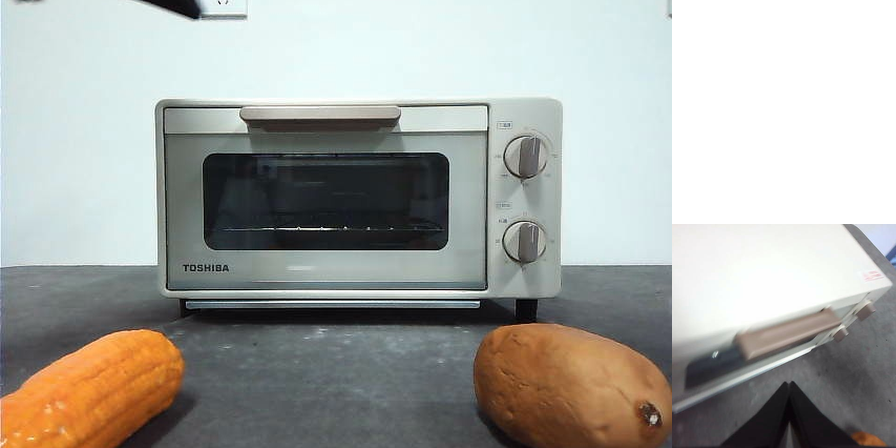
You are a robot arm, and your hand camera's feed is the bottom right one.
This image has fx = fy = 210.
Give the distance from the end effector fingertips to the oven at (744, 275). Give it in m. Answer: 0.144 metres
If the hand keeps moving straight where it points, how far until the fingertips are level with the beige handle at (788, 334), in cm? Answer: 10.5 centimetres
